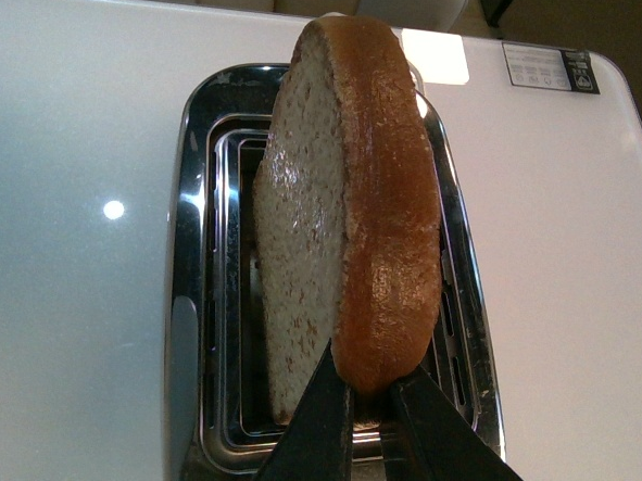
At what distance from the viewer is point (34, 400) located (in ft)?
1.10

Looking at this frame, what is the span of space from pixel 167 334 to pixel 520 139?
493 mm

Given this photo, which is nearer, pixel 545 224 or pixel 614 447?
pixel 614 447

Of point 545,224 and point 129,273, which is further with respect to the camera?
point 545,224

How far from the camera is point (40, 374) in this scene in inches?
13.54

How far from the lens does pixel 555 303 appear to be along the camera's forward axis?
1.494 feet

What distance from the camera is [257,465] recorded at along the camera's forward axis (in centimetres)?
17.4

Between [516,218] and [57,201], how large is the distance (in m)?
0.47

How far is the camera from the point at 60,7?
0.48m

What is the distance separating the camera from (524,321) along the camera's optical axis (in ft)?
1.45

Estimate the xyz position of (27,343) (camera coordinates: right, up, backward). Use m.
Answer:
(-0.237, -0.084, -0.350)

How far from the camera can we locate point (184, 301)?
19.7 centimetres

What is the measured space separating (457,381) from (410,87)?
15.6 centimetres

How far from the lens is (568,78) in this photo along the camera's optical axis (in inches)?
23.00

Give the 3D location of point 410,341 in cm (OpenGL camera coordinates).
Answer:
(1.7, -1.9, -8.0)

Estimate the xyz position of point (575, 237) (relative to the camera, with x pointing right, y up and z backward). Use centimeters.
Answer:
(29.5, 0.4, -49.3)

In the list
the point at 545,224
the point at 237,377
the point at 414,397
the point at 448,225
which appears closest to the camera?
the point at 414,397

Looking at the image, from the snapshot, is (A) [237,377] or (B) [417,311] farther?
(A) [237,377]

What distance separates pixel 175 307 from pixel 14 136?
33.9 cm

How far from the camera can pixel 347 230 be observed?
3.20 inches

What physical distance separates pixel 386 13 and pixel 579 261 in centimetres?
44.6

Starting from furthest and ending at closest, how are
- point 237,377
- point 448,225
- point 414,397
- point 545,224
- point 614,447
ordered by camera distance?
point 545,224 > point 614,447 > point 448,225 > point 237,377 > point 414,397

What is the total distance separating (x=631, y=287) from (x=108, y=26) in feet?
2.16
